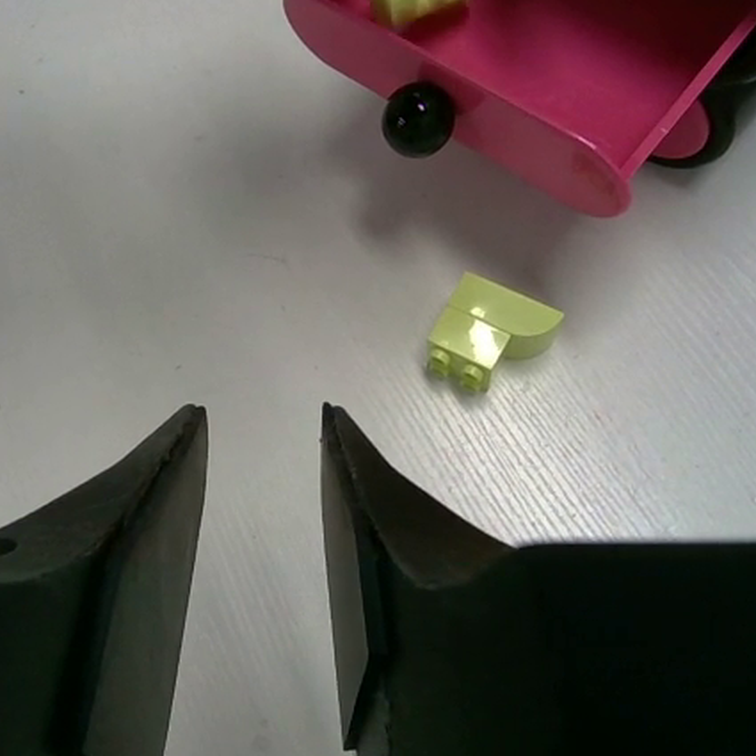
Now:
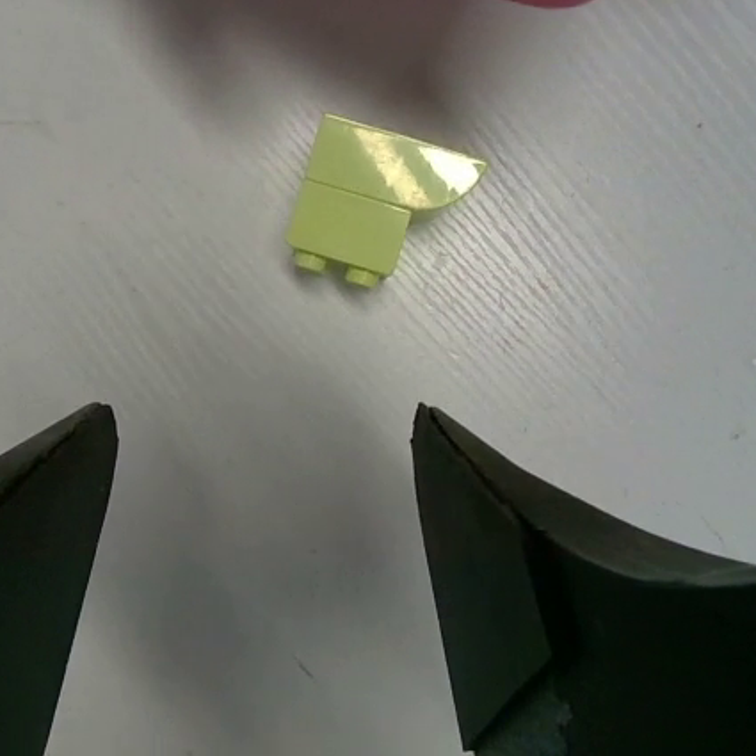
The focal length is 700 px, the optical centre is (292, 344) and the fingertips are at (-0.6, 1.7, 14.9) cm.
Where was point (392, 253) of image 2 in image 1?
[494, 357]
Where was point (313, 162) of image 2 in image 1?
[452, 298]
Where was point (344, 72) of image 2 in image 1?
[481, 259]
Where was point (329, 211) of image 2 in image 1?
[457, 325]
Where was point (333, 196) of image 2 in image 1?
[462, 317]
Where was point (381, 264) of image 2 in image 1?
[486, 362]
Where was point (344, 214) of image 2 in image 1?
[466, 328]
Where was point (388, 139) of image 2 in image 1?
[503, 291]
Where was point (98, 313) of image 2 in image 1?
[288, 378]
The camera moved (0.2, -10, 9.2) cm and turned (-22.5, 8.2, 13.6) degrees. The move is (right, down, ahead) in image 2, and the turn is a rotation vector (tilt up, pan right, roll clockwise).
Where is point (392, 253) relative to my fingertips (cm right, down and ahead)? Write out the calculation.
Same point in image 1: (494, 357)
Lens distortion: small
Corrected for the turn = (494, 357) rotated by (22.5, -8.2, -13.6) degrees = (364, 35)
Shift in y = 35 − 253 = -218 px
Pixels from centre = 35 − 344 = -309 px
Depth = (focal length × move down − pixels from centre × move ahead) ÷ shift = (700 × (-10) − (-309) × 9.2) ÷ (-218) = (-7000 − (-2842.8)) ÷ (-218) = -4157.2 ÷ (-218) = 19.1 cm
Right of the camera = (x − centre x) × depth ÷ focal length = (392 − 292) × 19.1 ÷ 700 = 2.7 cm
Down from the camera = (y − centre y) × depth ÷ focal length = (253 − 344) × 19.1 ÷ 700 = -2.5 cm
From the fingertips = (right, down, depth) − fingertips = (2.7, -2.5, 19.1) − (-0.6, 1.7, 14.9) = (3.3, -4.2, 4.2) cm
Would closing now pinch that exact spot? no
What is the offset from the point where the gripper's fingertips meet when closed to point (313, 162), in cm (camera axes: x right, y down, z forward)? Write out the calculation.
Same point in image 1: (452, 298)
Lens distortion: small
Corrected for the turn = (452, 298) rotated by (22.5, -8.2, -13.6) degrees = (310, -24)
Shift in y = -24 − 162 = -186 px
Pixels from centre = -24 − 344 = -368 px
Depth = (focal length × move down − pixels from centre × move ahead) ÷ shift = (700 × (-10) − (-368) × 9.2) ÷ (-186) = (-7000 − (-3385.6)) ÷ (-186) = -3614.4 ÷ (-186) = 19.4 cm
Right of the camera = (x − centre x) × depth ÷ focal length = (313 − 292) × 19.4 ÷ 700 = 0.6 cm
Down from the camera = (y − centre y) × depth ÷ focal length = (162 − 344) × 19.4 ÷ 700 = -5.0 cm
From the fingertips = (right, down, depth) − fingertips = (0.6, -5.0, 19.4) − (-0.6, 1.7, 14.9) = (1.2, -6.7, 4.5) cm
Would closing now pinch that exact spot? no
